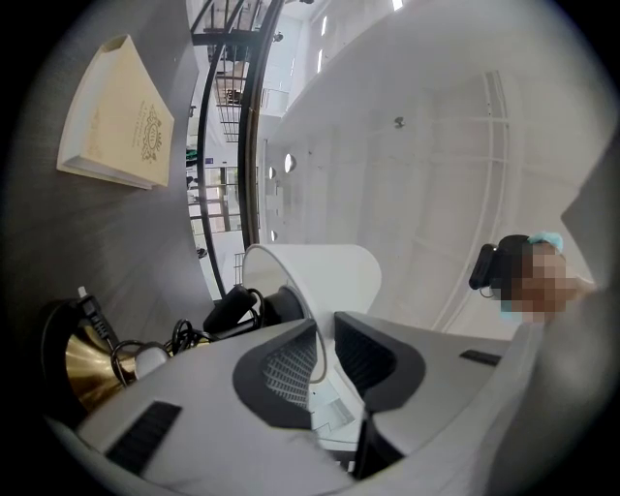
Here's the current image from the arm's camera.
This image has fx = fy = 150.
The estimated depth of the surface at <281, 190> from the camera is 4.89 m.
Between the surface at <184, 293> and the surface at <247, 230>, the one more in the foreground is the surface at <184, 293>.
The distance between the camera and the surface at <334, 148> comes out to 3.37 m.
Going straight from the surface at <334, 148> to the surface at <274, 119> covers 2.21 m.
The segment joining the surface at <184, 293> and the surface at <247, 230> has a length of 0.37 m.
The Euclidean distance from the surface at <299, 215> to the surface at <271, 132> measures 2.91 m.
